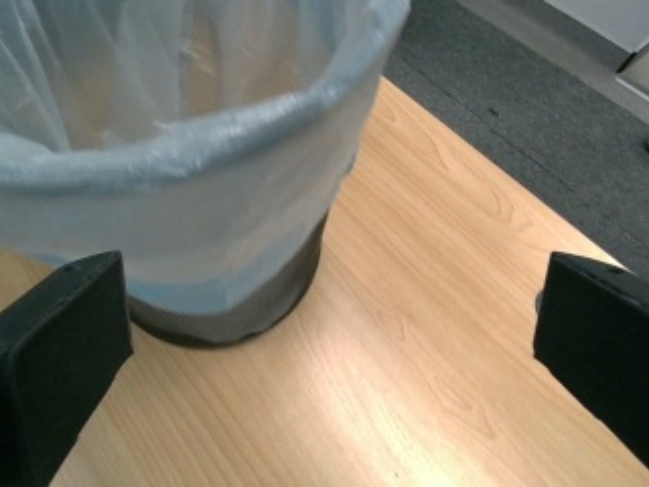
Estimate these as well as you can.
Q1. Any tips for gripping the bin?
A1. Pinch the rim wall with one finger inside and one outside, taking care not to tear or drag the thin liner.

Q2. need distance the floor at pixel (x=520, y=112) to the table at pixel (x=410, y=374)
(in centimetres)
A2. About 127.5 cm

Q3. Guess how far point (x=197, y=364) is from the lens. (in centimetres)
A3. About 36.1 cm

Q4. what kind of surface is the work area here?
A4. Light wood-grain tabletop

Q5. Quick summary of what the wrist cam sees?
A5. A dark mesh bin with a translucent plastic liner stands on a light wood-grain surface, with gripper fingers at the edges and grey flooring beyond.

